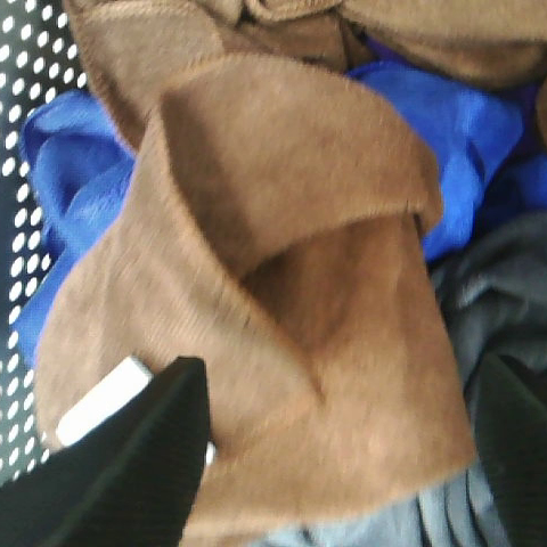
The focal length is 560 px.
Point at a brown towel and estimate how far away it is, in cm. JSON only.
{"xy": [260, 253], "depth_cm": 15.9}
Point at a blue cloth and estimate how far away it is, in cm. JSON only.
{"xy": [73, 153], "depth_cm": 22.2}
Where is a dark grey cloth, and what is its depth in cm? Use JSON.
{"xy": [521, 295], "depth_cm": 21.4}
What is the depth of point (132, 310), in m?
0.15
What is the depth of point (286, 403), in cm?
14.6
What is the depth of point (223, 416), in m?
0.15
